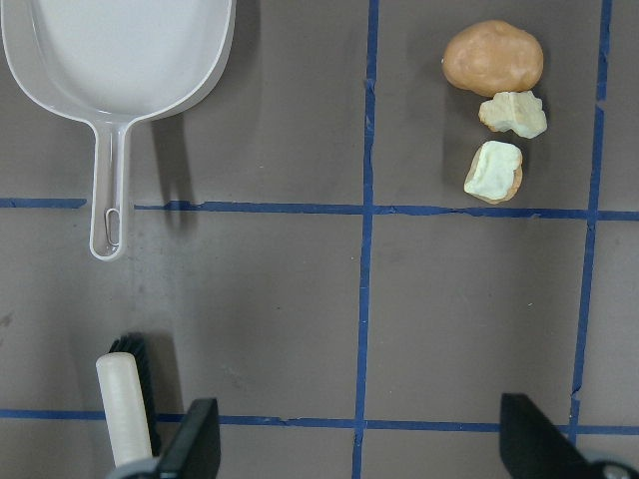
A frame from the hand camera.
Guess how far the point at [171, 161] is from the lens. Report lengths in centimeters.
The point at [171, 161] sits 49.3 cm from the camera.
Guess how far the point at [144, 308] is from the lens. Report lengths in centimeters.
The point at [144, 308] sits 50.9 cm from the camera.
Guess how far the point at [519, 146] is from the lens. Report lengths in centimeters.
The point at [519, 146] sits 48.3 cm from the camera.
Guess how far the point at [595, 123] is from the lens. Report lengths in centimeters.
The point at [595, 123] sits 47.9 cm from the camera.
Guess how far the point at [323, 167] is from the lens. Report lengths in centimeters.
The point at [323, 167] sits 49.0 cm from the camera.
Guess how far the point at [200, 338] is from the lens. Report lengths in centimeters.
The point at [200, 338] sits 51.2 cm from the camera.
